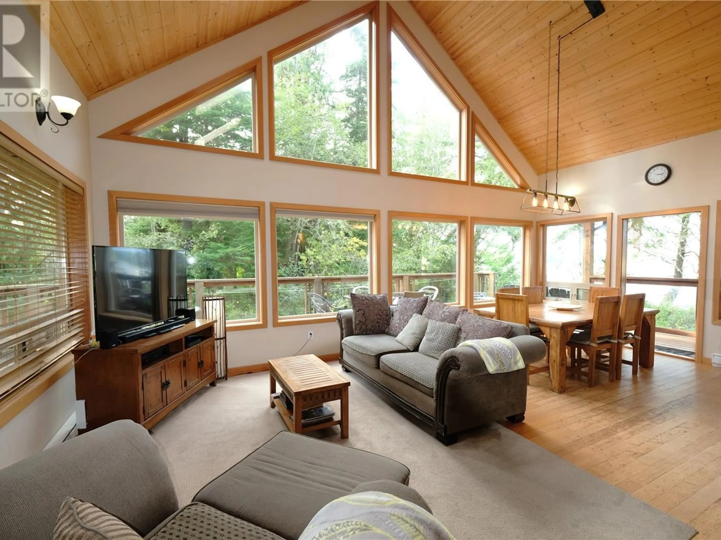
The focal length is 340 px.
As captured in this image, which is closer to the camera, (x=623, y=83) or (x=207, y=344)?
(x=207, y=344)

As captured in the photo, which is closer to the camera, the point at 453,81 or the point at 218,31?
the point at 218,31

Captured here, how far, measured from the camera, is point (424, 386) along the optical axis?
259 centimetres

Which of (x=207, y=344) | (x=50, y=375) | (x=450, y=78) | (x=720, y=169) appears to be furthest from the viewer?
(x=450, y=78)

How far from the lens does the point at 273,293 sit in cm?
426

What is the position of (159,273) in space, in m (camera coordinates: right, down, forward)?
(-1.83, 0.03, 3.08)

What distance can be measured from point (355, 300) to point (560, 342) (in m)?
2.17

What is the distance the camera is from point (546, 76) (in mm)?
4745

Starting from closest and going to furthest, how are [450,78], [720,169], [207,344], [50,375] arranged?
[50,375], [207,344], [720,169], [450,78]

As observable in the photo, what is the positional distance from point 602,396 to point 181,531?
3704mm

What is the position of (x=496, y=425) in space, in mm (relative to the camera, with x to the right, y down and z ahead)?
(1110, 1267, 2763)

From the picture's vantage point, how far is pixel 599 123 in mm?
4899

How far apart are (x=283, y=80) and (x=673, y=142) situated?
5298mm

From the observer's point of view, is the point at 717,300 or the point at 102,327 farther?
the point at 717,300

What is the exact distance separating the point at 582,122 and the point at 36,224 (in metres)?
6.43

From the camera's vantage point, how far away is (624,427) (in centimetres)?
270

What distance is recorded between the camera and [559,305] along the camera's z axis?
4.25 meters

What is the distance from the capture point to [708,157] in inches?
170

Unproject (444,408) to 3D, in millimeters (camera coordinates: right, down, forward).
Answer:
(605, 993, 2432)

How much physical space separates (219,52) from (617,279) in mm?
6305

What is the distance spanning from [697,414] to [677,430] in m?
0.50

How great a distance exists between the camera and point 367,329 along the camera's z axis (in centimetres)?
391

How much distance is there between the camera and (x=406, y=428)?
2.73 meters
